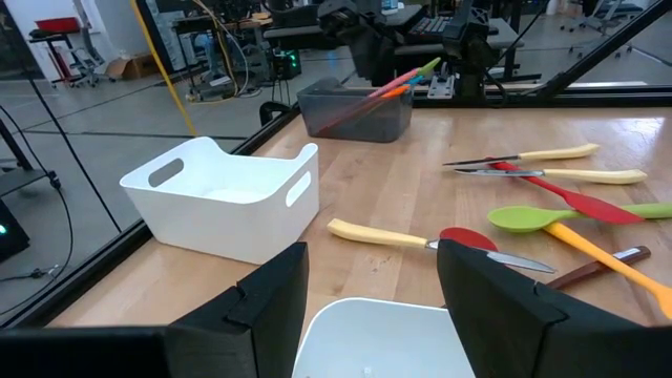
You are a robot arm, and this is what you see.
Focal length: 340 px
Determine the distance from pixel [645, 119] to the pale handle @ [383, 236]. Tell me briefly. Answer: ~51 cm
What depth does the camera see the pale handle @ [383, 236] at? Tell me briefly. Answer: Looks like 34 cm.
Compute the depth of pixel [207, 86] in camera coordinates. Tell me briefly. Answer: Close to 385 cm.
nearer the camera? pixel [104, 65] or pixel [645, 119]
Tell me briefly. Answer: It looks like pixel [645, 119] is nearer.
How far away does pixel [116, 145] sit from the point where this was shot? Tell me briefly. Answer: Roughly 299 cm.
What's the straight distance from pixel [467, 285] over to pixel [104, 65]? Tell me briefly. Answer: My estimate is 579 cm.
